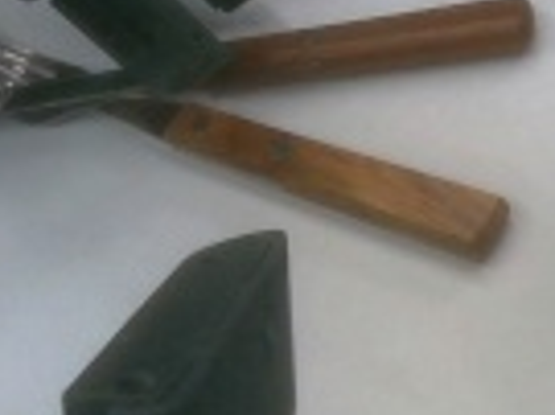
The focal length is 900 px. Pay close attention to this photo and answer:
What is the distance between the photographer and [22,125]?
0.295 meters

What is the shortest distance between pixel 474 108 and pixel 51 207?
0.122m

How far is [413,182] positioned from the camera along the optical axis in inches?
8.29

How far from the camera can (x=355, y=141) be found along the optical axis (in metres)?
0.238

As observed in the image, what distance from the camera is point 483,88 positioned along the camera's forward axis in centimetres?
23.2

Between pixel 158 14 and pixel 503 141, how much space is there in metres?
0.090

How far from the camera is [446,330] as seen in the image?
0.197m

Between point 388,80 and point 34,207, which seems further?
point 34,207

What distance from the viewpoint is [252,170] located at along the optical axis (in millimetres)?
233

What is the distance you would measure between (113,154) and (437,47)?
99 millimetres

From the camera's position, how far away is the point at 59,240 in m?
0.261

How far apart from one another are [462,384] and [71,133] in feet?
0.491

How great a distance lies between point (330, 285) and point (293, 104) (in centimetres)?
6.2

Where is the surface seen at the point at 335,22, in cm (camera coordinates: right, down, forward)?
(1.8, -5.4, 26.7)

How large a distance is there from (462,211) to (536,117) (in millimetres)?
39

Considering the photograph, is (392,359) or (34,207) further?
(34,207)

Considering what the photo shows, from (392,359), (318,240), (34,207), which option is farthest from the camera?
(34,207)

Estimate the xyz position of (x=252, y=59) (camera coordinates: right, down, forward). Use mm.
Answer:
(-6, -41, 254)

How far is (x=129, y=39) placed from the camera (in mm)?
236

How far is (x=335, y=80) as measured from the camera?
0.254m

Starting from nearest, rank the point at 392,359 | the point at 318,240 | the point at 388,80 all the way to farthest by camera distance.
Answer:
the point at 392,359, the point at 318,240, the point at 388,80

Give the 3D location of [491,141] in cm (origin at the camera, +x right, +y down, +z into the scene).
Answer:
(5.4, -1.7, 22.1)

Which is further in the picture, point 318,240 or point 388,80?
point 388,80
